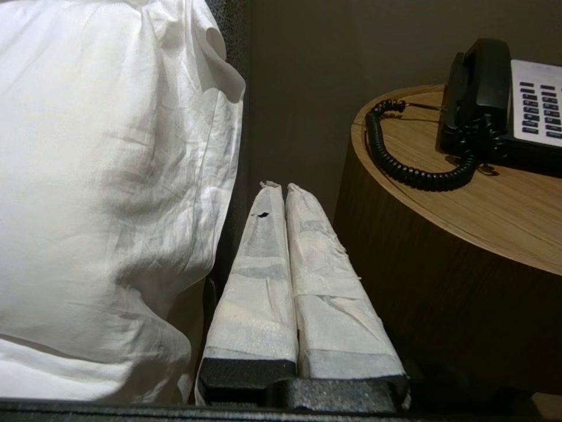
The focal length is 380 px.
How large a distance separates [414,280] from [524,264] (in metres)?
0.10

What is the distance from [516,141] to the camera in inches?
16.64

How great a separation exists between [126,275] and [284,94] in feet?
1.84

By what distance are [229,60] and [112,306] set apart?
0.32 metres

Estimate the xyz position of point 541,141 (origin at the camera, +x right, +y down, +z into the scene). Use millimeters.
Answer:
(270, -72, 420)

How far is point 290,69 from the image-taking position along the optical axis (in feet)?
2.32

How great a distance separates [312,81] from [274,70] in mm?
75

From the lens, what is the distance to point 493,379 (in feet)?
1.34

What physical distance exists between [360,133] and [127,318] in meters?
0.34

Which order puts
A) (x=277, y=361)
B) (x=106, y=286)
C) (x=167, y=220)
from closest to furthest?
(x=277, y=361) < (x=106, y=286) < (x=167, y=220)

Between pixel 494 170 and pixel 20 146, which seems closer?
pixel 20 146

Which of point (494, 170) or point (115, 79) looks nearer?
point (115, 79)

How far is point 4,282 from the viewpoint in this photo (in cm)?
22.9

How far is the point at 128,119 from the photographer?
318 mm

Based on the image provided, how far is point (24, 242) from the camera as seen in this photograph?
0.24 meters

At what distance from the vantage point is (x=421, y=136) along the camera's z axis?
19.24 inches

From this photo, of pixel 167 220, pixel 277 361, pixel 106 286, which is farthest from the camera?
pixel 167 220

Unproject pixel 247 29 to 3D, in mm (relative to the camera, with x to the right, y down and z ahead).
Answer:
(-46, -250, 526)

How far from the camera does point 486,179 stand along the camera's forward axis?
0.42 m

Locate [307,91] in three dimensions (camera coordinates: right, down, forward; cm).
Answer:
(4.9, -22.7, 73.8)

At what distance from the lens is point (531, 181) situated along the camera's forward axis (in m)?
0.42

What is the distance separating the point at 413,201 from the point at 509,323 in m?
0.14

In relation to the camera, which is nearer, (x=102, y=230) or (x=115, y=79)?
(x=102, y=230)
